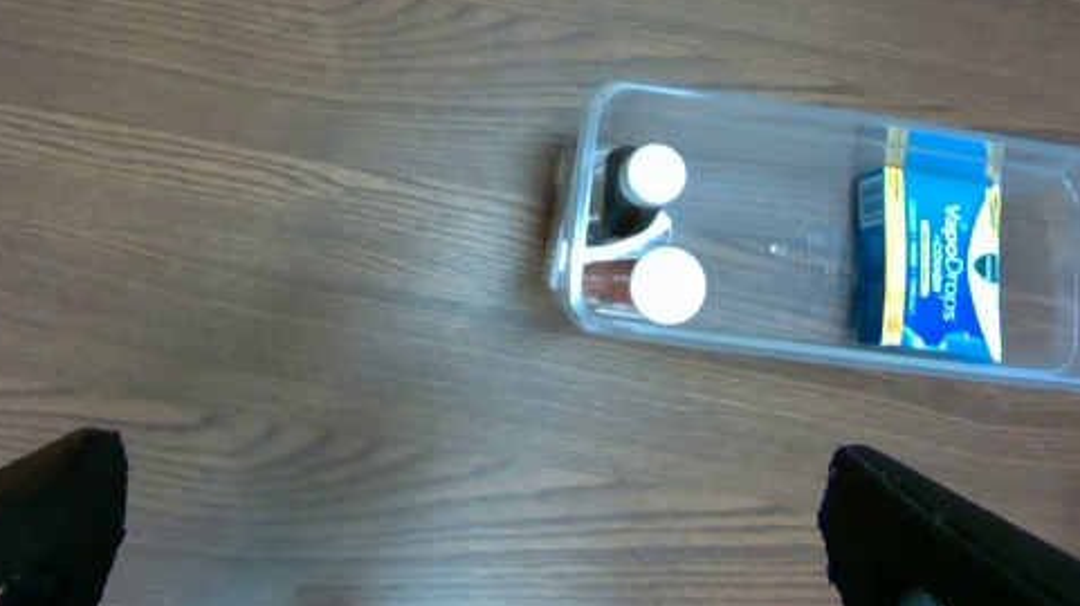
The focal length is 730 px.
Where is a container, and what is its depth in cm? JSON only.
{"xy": [762, 221], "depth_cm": 48.4}
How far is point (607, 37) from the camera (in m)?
0.490
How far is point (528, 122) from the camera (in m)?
0.476
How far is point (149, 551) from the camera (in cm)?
42.2
